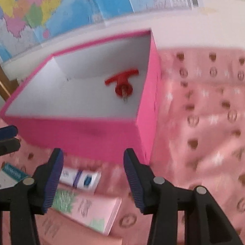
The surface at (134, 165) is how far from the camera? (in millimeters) 99 millimeters
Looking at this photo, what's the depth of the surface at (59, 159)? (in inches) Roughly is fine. 4 inches
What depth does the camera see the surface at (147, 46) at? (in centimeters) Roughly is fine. 29 centimeters
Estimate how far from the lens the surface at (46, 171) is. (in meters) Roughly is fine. 0.08 meters
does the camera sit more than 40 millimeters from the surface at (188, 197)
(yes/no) yes
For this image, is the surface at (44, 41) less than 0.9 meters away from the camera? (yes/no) yes
